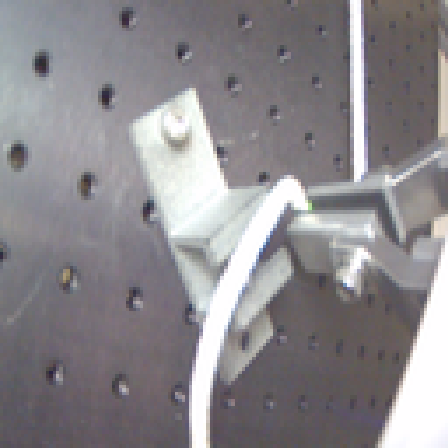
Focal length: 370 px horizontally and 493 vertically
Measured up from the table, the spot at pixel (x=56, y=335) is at 0 mm.
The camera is 120 mm above the table.
